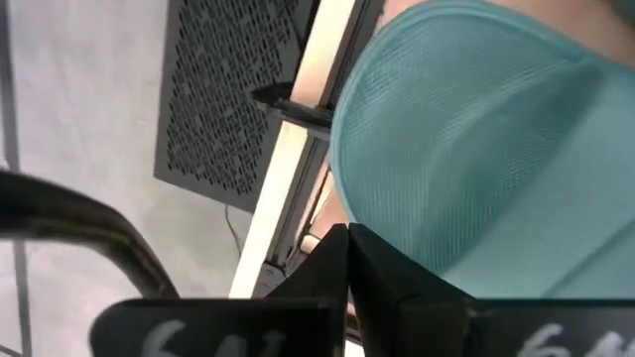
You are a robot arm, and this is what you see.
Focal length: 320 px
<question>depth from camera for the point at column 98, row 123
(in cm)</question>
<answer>131.3cm</answer>
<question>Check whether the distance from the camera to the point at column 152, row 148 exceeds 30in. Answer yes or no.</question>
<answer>Yes</answer>
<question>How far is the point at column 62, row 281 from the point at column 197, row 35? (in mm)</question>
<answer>1892mm</answer>
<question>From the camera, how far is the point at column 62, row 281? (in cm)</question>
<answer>175.4cm</answer>
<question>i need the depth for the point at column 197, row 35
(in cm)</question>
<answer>54.2cm</answer>
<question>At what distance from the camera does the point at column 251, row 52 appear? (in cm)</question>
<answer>53.6cm</answer>
